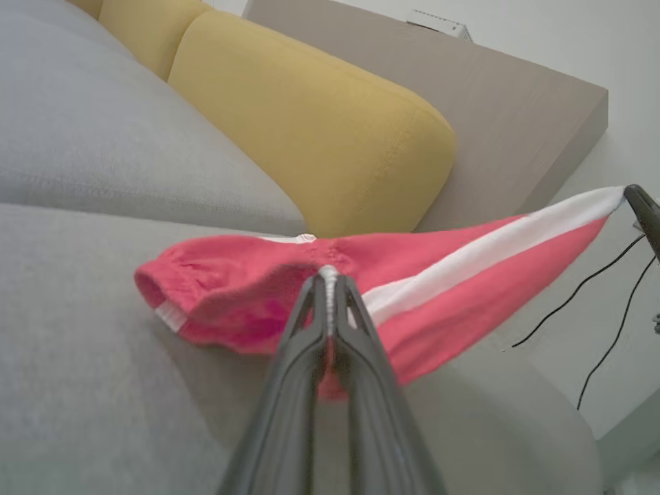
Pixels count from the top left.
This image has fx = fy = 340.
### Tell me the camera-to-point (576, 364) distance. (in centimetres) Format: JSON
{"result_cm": 91.3}

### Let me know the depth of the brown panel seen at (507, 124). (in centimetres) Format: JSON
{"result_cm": 83.9}

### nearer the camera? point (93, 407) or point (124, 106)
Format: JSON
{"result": "point (93, 407)"}

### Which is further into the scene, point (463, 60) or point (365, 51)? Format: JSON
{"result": "point (365, 51)"}

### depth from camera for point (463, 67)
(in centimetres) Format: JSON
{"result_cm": 92.0}

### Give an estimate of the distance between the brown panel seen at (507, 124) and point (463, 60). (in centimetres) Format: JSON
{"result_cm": 23.3}

